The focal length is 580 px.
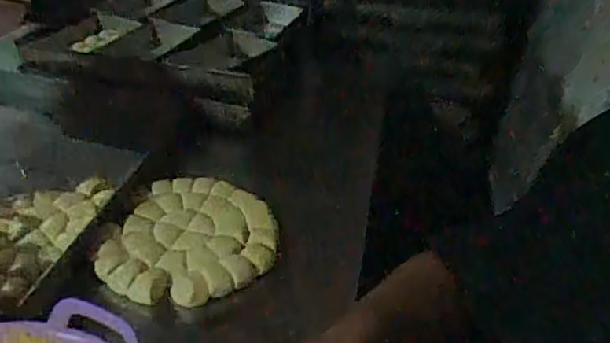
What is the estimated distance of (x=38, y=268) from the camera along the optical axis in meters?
0.709

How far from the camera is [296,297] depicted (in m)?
0.734

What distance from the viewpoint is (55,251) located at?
0.733m

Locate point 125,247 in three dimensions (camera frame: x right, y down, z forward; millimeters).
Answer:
(-225, 95, 727)

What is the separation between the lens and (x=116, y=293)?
2.271ft

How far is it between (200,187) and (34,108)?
332 millimetres

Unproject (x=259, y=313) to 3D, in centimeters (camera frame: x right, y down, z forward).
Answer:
(-5.7, 17.7, 72.5)

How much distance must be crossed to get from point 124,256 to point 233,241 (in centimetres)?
13.7

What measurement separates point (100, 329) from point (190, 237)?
26.0cm

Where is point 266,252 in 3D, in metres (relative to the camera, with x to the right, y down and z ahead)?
(-0.051, 0.105, 0.757)

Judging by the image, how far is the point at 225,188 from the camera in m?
0.842

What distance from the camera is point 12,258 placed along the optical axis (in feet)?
2.323

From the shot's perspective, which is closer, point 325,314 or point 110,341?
point 110,341

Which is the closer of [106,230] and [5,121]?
[106,230]

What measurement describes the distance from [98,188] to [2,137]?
273 mm

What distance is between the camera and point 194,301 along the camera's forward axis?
2.289 ft

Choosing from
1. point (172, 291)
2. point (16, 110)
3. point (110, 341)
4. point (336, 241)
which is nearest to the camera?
point (110, 341)

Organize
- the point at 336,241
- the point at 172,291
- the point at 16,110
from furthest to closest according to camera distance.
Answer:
the point at 16,110
the point at 336,241
the point at 172,291

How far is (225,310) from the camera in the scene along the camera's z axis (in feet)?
2.325

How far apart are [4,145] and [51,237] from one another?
326 mm

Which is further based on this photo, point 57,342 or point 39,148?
point 39,148

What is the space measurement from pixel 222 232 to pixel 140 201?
0.128 metres

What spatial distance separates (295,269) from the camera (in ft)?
2.398
